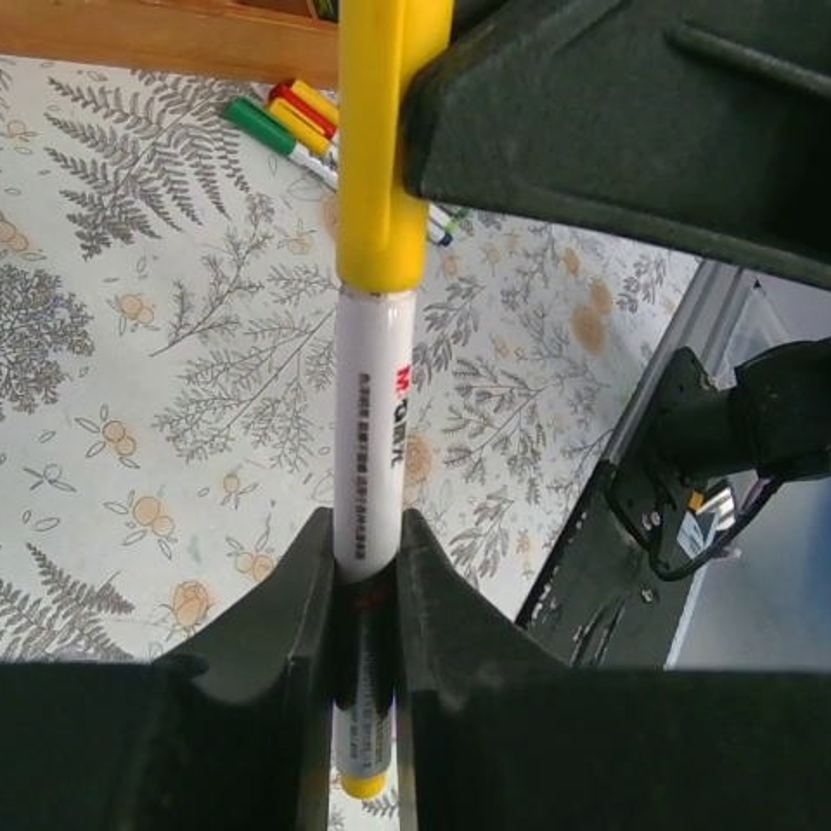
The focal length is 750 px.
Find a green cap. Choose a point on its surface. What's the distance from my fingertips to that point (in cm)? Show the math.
Where the fingertips would meet: pixel (366, 520), depth ≈ 14.9 cm
Green cap: pixel (244, 113), depth ≈ 40.1 cm
Ahead = object depth - fingertip depth = 40.1 - 14.9 = 25.2 cm
Right of the fingertips ≈ -7.0 cm
Down from the fingertips ≈ -18.6 cm
Straight-line distance = sqrt(ahead^2 + right^2 + down^2) = sqrt(25.2^2 + (-7.0)^2 + (-18.6)^2) = 32.1 cm
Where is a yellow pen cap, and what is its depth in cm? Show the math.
Location: (307, 134)
Edge pixels: (272, 101), (325, 151)
Size in the image = sqrt((325 - 272)^2 + (151 - 101)^2) = 73 px
True size ≈ 3.9 cm
Distance from the camera = focal length * true size / size in the image = 750 * 3.9 / 73 = 40.1 cm
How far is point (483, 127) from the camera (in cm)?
8.1
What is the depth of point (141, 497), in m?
0.320
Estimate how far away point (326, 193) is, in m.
0.436
